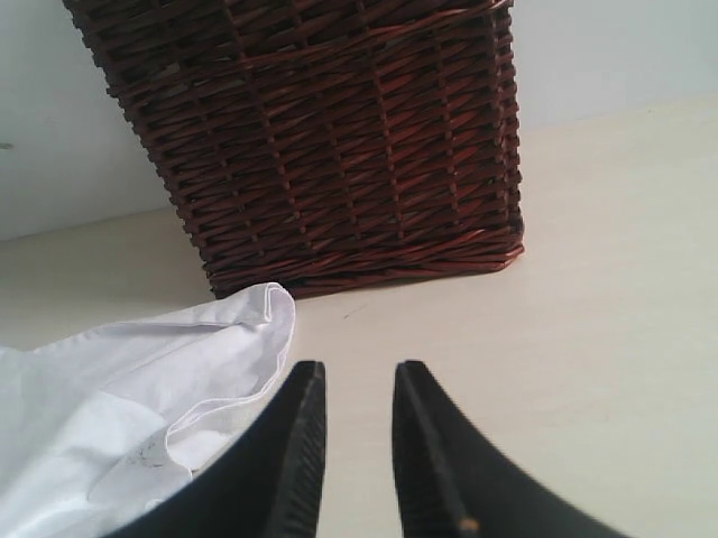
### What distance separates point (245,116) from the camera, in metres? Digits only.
0.397

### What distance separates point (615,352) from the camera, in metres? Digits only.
0.363

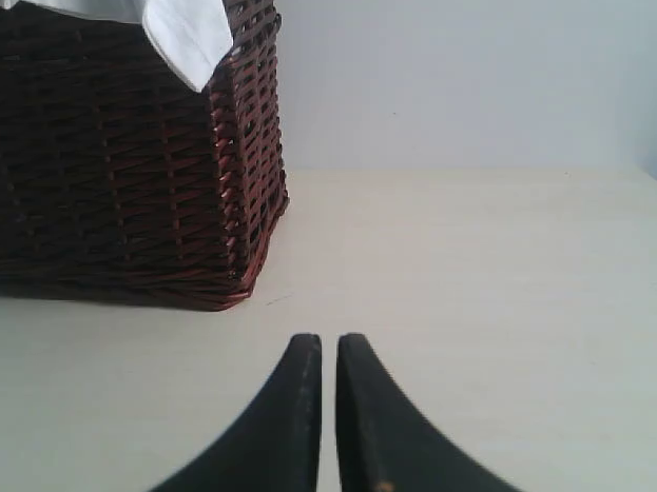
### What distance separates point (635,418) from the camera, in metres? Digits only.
0.350

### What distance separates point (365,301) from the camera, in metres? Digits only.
0.457

